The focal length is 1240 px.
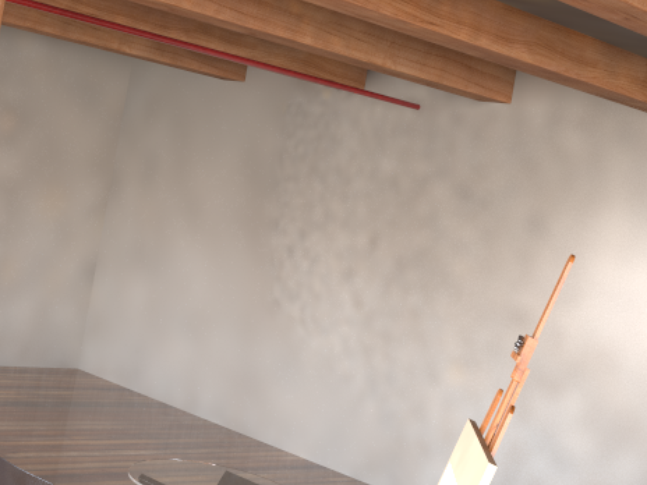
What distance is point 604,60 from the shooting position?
7598 millimetres

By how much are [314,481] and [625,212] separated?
3142 mm

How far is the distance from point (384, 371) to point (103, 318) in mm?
3650

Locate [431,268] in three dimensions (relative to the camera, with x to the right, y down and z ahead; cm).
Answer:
(83, 19, 988)

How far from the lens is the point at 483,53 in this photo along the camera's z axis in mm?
6963

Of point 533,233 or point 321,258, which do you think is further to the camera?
point 321,258

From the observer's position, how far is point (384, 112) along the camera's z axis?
10337mm

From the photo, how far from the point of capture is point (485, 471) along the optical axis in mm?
3391

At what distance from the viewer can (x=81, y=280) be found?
41.3 ft

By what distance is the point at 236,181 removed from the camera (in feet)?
37.5

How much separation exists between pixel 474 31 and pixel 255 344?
5089mm

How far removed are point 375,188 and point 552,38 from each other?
11.0ft

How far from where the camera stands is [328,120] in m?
10.7

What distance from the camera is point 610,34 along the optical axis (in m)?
7.26

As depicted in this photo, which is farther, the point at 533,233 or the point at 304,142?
the point at 304,142

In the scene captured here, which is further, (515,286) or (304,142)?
(304,142)

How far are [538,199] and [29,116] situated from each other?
17.0ft

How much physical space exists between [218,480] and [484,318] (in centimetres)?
452

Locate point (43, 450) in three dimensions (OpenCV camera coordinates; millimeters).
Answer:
(-2048, 1529, 9044)

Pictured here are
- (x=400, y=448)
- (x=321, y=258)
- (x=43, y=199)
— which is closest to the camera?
(x=400, y=448)

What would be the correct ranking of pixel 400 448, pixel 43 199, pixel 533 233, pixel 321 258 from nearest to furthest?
pixel 533 233
pixel 400 448
pixel 321 258
pixel 43 199

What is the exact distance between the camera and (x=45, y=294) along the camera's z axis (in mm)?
12292

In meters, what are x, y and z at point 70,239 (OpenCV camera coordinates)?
(-2.57, -0.03, 12.42)
